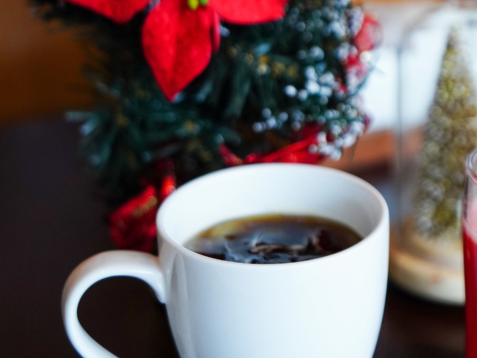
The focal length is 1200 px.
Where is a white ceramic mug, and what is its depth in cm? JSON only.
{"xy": [260, 325], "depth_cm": 40.3}
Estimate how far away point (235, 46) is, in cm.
50.5
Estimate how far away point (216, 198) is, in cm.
46.3
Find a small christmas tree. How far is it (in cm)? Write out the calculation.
Pixel: (445, 145)
Endpoints: (433, 238), (456, 29)
Size in pixels = √((456 − 433)² + (238 − 29)²) = 210 px
True size ≈ 9.8 cm
Distance from the camera = focal length × true size / size in pixels = 1200 × 9.8 / 210 = 56.0 cm
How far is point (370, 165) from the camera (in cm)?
71.0
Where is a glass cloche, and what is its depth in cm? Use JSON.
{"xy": [448, 125], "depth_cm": 56.0}
